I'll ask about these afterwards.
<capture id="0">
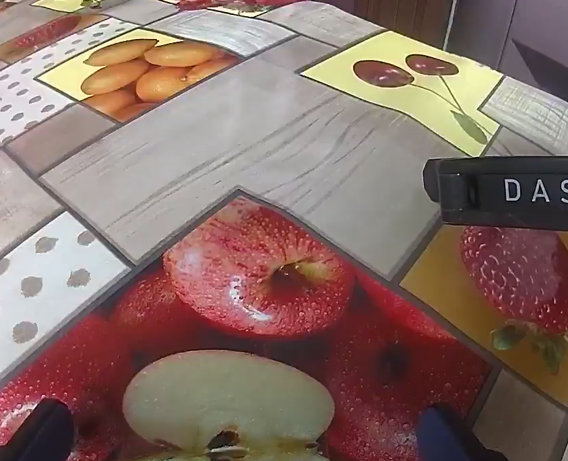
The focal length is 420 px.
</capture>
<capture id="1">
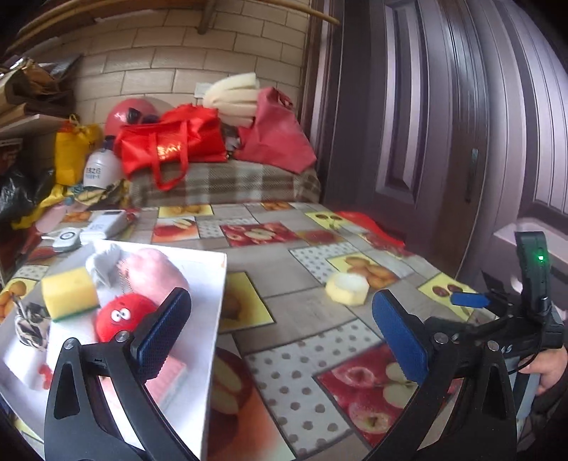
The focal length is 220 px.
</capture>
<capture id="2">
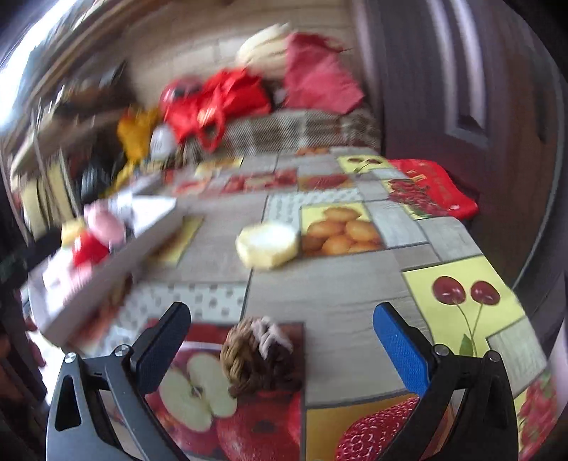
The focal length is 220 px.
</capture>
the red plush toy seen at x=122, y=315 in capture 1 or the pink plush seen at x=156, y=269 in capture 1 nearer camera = the red plush toy
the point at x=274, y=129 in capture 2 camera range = 68.5 centimeters
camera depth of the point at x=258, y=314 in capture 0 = 12.6 centimeters
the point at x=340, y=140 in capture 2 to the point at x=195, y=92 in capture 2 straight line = 63.4 centimeters
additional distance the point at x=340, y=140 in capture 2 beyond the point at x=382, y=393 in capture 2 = 53.6 centimeters
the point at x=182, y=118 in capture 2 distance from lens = 66.3 centimeters
